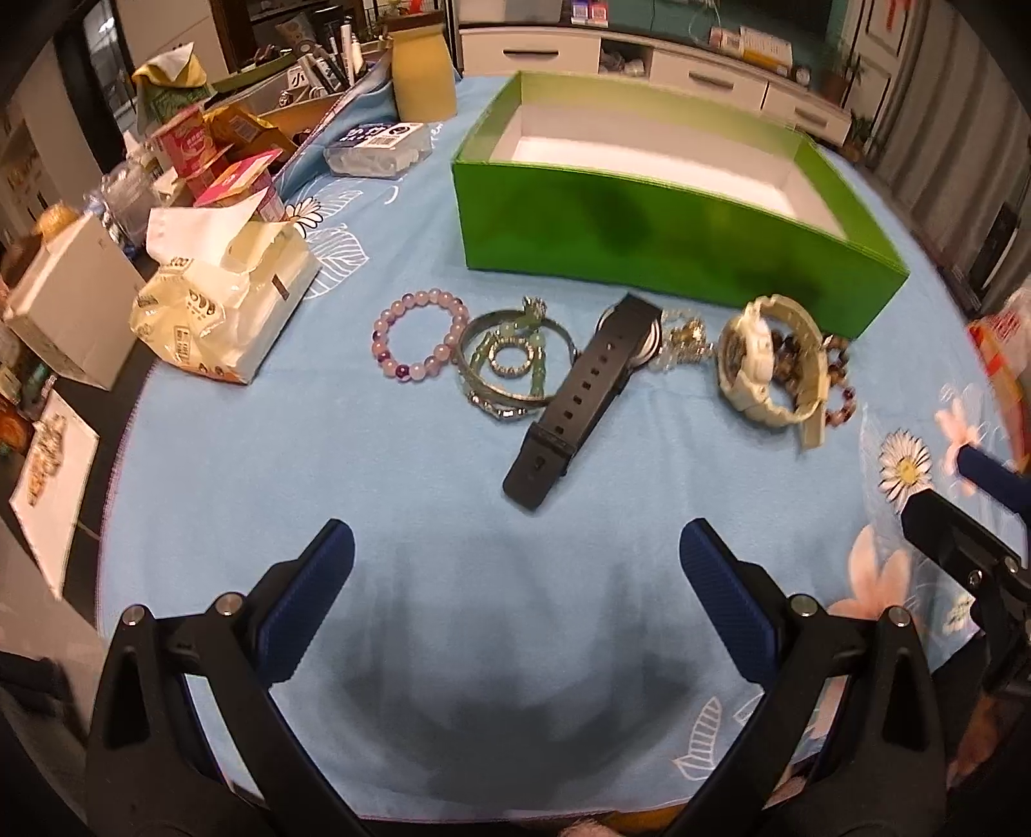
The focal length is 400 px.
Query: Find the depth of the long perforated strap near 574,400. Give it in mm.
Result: Approximately 157mm
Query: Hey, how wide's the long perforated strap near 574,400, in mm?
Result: Approximately 21mm
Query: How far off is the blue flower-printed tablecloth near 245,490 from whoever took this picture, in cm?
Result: Approximately 16.1cm
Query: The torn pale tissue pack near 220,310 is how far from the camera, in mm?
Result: Approximately 160mm
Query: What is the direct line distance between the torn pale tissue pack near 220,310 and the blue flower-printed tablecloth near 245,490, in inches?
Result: Approximately 3.7in
